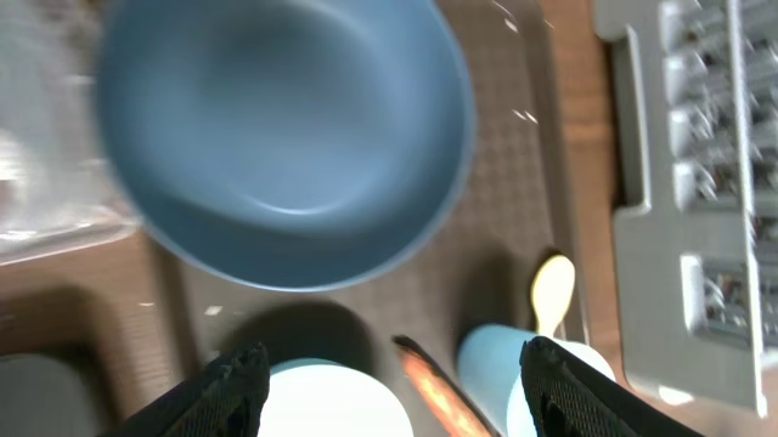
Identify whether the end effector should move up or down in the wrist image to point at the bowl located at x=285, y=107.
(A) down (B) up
(B) up
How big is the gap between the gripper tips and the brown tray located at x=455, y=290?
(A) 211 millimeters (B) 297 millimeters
(A) 211 millimeters
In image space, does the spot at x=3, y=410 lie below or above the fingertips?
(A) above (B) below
(B) below
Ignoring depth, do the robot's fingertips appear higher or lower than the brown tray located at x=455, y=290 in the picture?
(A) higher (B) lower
(B) lower
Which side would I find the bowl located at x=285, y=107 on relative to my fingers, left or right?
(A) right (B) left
(B) left
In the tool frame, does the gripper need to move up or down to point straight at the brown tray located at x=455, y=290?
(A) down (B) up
(A) down
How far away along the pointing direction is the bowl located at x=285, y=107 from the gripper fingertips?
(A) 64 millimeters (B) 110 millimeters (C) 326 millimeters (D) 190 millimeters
(D) 190 millimeters
